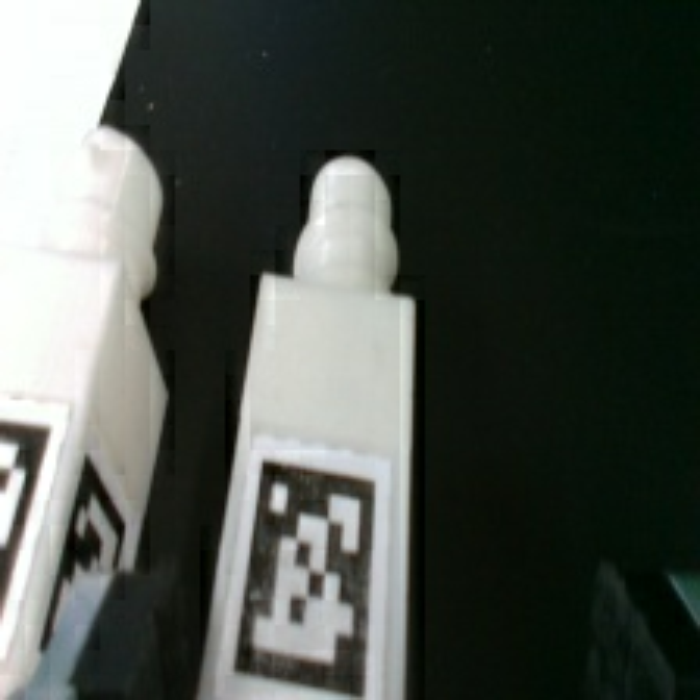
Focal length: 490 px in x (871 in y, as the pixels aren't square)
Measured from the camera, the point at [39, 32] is 164 mm away.
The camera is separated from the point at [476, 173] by 148 mm.
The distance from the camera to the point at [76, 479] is 86 mm.
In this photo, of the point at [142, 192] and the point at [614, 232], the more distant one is the point at [614, 232].
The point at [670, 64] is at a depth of 166 mm.
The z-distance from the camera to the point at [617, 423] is 121 mm.
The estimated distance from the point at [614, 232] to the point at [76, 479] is 137 mm.
